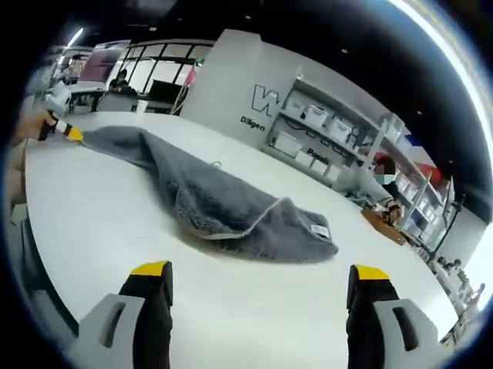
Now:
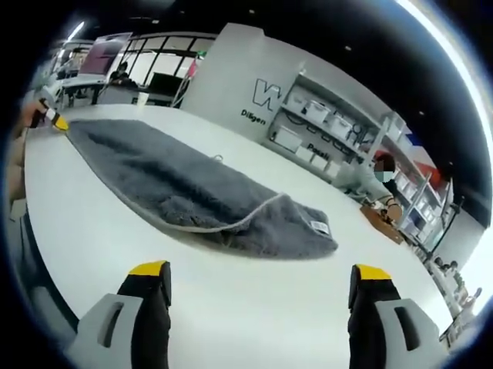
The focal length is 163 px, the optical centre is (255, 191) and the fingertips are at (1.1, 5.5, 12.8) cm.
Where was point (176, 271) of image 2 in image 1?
[177, 275]
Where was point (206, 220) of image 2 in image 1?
[208, 224]
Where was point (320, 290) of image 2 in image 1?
[319, 295]
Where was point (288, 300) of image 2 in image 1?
[287, 304]
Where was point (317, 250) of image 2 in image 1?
[317, 254]
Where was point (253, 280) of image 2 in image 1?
[253, 283]
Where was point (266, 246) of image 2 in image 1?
[263, 249]
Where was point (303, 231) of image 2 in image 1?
[302, 235]
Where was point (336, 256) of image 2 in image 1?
[336, 260]
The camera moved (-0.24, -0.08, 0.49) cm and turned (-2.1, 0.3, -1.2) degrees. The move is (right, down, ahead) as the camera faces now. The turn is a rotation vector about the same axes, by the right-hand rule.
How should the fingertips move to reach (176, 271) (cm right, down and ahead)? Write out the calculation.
In image 1: (177, 275)
Lens distortion: too large to triangulate
Depth: about 13.6 cm
Right of the camera: about -8.0 cm
Down from the camera: about 8.1 cm
Offset = (right, down, depth) - fingertips = (-8.0, 8.1, 13.6) - (1.1, 5.5, 12.8) = (-9.1, 2.6, 0.8) cm
Would the fingertips close on that exact spot? no
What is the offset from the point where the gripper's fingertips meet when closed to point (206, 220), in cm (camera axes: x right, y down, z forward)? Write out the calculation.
In image 1: (208, 224)
Lens distortion: small
Without the rotation = (208, 224) rotated by (2.1, -0.3, 1.2) degrees = (207, 217)
Parallax in y = 217 - 220 = -3 px, too small to triangulate
Depth: about 19.6 cm
Right of the camera: about -6.2 cm
Down from the camera: about 3.6 cm
Offset = (right, down, depth) - fingertips = (-6.2, 3.6, 19.6) - (1.1, 5.5, 12.8) = (-7.3, -1.9, 6.8) cm
Would the fingertips close on that exact spot? no
